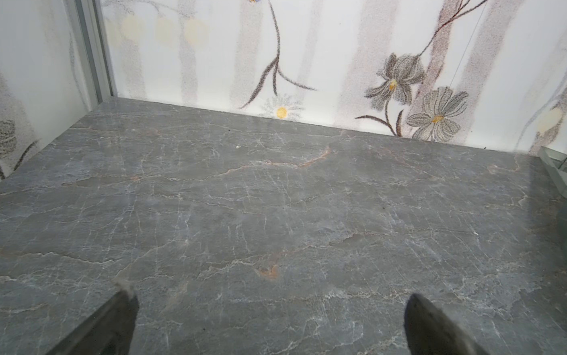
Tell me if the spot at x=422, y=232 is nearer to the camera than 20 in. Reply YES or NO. YES.
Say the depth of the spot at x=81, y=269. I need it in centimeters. 20.9 cm.
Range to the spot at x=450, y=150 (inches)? 18.2 in.
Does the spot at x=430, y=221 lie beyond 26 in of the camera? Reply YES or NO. NO.
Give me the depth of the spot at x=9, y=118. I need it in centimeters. 28.9 cm.
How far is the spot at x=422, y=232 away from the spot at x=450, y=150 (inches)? 8.8 in.
